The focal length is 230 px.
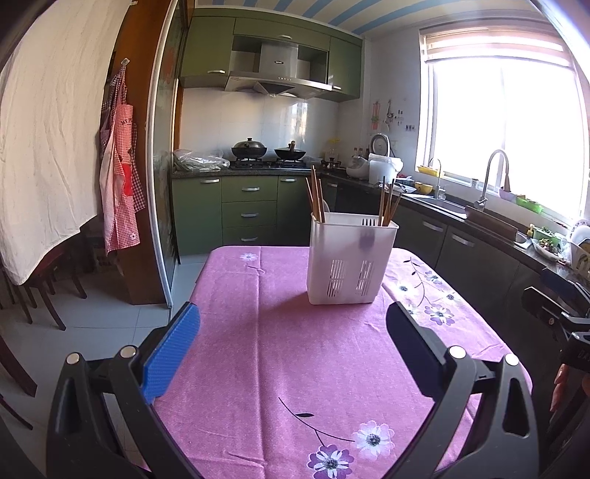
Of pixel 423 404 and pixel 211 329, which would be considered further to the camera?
pixel 211 329

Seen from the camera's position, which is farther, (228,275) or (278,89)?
(278,89)

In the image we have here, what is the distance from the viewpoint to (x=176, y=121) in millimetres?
1679

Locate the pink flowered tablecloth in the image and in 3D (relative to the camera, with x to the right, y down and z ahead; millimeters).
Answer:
(280, 361), at (-16, 164, 280)

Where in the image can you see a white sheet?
(52, 122)

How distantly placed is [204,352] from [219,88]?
2332mm

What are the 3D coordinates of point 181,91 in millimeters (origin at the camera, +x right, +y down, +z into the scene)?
(-1056, -1435, 1623)

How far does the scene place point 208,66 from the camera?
1.368 meters

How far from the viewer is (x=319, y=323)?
1.170 ft

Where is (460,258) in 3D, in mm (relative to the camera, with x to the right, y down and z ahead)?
(751, 74, 812)

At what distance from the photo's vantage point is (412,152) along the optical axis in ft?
5.233

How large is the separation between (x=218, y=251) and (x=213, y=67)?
1.748 metres

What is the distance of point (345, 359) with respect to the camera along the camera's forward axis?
11.30 inches

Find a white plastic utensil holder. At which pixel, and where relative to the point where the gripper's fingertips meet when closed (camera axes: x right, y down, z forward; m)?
(350, 258), offset (0.096, -0.008, 0.232)

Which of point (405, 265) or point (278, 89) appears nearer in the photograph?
point (405, 265)

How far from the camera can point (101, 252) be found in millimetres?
1464

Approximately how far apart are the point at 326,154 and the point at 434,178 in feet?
4.290

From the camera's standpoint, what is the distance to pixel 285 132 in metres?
2.222

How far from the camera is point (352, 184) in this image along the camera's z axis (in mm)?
1545

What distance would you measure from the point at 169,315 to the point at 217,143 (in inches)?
64.20
